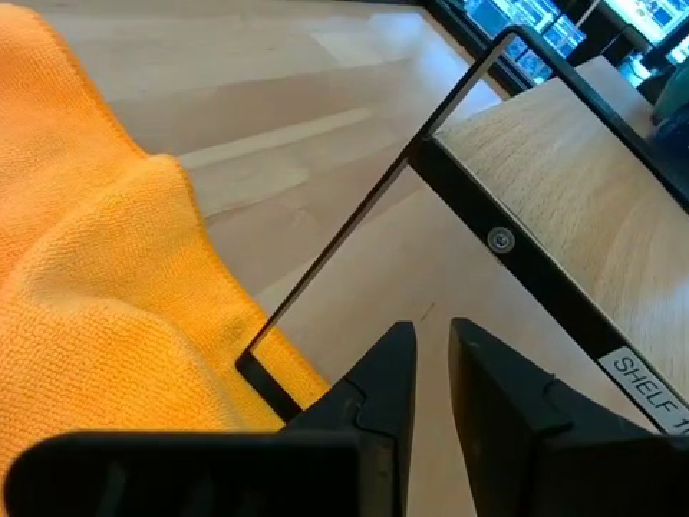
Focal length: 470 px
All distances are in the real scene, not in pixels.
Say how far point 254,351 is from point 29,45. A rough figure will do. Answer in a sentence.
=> The segment joining point 254,351 and point 29,45 has a length of 18 centimetres.
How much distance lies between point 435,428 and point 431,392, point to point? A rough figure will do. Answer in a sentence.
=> The vector from point 435,428 to point 431,392 has a length of 2 centimetres.
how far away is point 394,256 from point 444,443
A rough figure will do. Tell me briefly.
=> Straight-line distance, point 444,443 to point 394,256: 13 centimetres.
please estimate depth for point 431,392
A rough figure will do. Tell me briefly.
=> The camera is separated from point 431,392 by 28 centimetres.
